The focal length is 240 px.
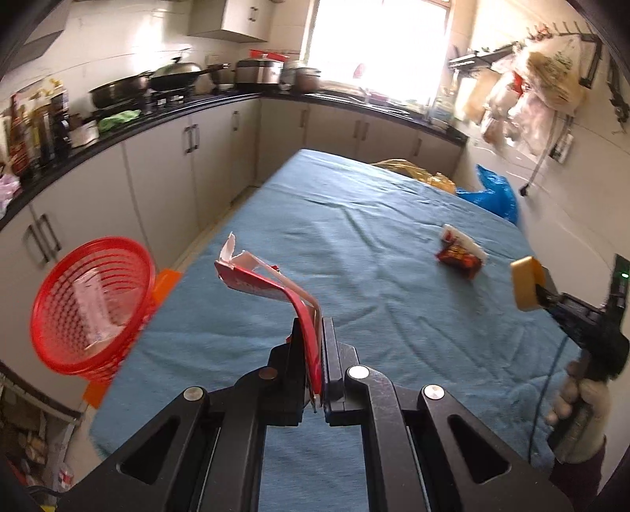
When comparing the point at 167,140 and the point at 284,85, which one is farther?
the point at 284,85

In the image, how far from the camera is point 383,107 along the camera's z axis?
149.0cm

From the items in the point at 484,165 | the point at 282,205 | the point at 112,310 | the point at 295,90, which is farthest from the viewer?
the point at 295,90

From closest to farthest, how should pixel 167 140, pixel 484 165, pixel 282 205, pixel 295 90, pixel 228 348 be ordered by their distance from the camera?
pixel 228 348 → pixel 282 205 → pixel 167 140 → pixel 484 165 → pixel 295 90

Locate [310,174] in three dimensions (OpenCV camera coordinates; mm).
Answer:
(-7, -182, 483)

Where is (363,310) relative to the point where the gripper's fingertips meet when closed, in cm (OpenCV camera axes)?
(5.4, 1.8, 12.2)

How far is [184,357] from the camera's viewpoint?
17.8 centimetres

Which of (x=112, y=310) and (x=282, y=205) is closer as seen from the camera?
(x=112, y=310)

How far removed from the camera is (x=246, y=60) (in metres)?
1.181

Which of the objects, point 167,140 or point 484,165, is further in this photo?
point 484,165

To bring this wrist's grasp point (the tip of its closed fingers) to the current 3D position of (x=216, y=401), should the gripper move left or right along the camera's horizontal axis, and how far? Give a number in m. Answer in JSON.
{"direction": "left", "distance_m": 0.030}

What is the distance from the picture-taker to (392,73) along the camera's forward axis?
4.913 ft

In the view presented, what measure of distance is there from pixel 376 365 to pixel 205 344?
0.158 m

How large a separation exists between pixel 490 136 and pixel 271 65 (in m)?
1.438

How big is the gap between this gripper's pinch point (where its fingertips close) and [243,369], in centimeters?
9.6

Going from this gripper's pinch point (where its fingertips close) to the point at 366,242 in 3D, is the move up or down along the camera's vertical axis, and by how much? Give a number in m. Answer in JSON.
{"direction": "up", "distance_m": 0.062}

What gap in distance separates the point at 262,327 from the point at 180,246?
1127mm

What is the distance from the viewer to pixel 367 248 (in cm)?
33.3

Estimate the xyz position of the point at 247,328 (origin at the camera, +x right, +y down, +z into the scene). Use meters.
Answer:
(-0.062, 0.062, 0.213)

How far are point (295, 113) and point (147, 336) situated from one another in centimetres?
164.1

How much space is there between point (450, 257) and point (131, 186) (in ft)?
3.213

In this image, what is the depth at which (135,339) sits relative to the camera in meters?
0.177

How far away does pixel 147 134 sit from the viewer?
2.120 feet

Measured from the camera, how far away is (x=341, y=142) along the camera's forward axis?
1.492m

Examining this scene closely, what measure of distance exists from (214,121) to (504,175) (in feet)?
4.738

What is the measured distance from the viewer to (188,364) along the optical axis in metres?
0.174

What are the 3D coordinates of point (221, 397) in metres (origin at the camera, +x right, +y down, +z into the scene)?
(-0.029, 0.043, 0.064)
